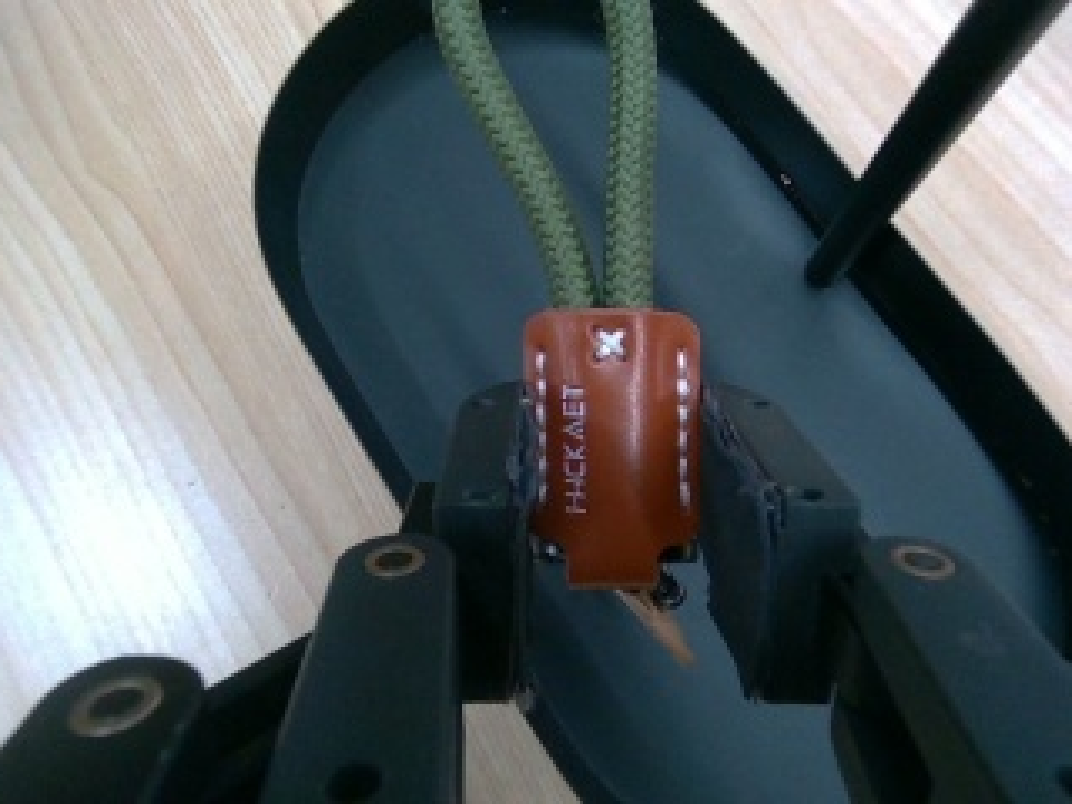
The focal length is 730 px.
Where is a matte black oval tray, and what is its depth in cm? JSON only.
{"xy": [396, 242], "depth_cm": 24.0}
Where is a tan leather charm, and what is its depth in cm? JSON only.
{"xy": [608, 360], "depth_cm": 8.4}
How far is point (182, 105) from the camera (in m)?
0.258
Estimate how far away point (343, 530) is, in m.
0.222
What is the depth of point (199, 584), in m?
0.223
